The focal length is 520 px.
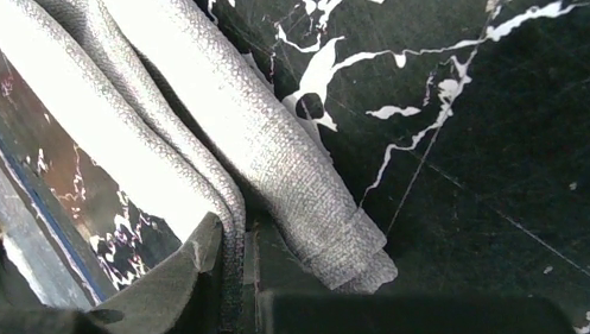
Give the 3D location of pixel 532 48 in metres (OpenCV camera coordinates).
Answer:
(0.035, -0.017, 0.077)

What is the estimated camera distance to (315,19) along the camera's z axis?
0.340 feet

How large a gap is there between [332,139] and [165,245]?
142 millimetres

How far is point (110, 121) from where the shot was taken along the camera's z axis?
0.136 meters

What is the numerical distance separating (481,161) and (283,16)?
50 mm

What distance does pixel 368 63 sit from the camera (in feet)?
0.328

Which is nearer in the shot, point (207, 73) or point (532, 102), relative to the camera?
point (532, 102)

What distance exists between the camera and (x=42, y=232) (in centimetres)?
46.3

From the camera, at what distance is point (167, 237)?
0.228 metres

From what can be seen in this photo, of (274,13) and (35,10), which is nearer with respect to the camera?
(274,13)

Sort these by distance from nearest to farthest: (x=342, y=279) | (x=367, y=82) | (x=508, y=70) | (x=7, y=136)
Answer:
1. (x=508, y=70)
2. (x=367, y=82)
3. (x=342, y=279)
4. (x=7, y=136)

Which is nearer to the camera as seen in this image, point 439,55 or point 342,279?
point 439,55

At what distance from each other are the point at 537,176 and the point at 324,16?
4.8 cm

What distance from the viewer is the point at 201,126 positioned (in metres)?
0.132

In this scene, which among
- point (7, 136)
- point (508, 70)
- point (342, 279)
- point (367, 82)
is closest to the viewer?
point (508, 70)

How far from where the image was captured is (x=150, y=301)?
80 millimetres

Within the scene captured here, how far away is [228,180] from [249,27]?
38mm

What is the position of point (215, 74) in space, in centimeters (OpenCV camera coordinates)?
(-1.9, -2.2, 12.2)

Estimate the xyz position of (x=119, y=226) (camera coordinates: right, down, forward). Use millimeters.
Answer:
(-95, 32, 274)

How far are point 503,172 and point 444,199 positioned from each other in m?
0.015

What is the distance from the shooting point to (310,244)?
124 millimetres

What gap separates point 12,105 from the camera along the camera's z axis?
31.5cm

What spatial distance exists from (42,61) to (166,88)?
0.036m
